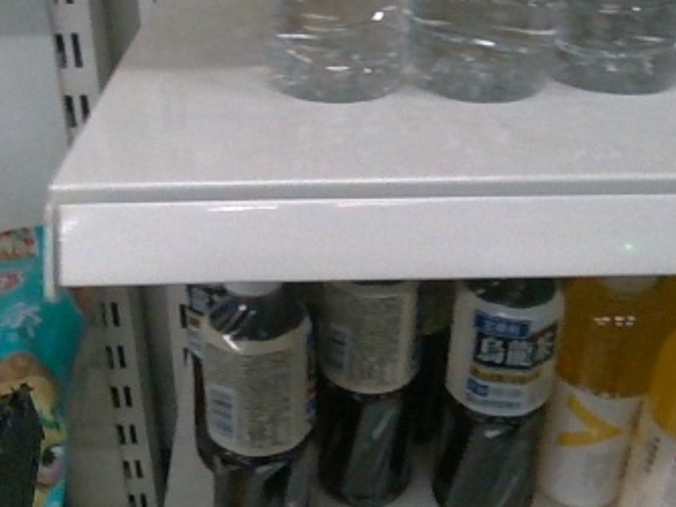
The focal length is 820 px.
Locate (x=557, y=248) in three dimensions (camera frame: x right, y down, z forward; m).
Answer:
(0.077, -0.002, 0.292)

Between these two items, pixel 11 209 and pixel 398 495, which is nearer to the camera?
pixel 398 495

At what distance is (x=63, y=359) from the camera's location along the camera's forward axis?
0.550 metres

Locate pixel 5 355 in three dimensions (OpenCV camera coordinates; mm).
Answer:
(-214, 66, 512)

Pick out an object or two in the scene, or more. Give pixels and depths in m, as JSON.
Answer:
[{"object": "tea bottles", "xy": [260, 424], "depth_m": 0.436}]

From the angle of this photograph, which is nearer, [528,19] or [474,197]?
[474,197]

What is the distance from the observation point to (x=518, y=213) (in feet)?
0.947

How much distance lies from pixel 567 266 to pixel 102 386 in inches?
22.95

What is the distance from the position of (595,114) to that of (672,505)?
9.90 inches

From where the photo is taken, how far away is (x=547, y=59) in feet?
1.190

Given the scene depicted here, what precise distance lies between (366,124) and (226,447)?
8.29 inches

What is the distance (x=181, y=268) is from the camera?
286 millimetres

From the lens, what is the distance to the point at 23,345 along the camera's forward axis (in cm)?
52.4

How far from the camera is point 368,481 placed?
1.740 ft

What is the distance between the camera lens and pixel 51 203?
0.920 feet

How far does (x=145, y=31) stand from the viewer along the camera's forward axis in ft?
1.520

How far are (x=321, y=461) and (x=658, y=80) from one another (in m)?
0.318

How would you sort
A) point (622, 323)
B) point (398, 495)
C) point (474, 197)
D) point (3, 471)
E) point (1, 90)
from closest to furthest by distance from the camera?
1. point (3, 471)
2. point (474, 197)
3. point (622, 323)
4. point (398, 495)
5. point (1, 90)
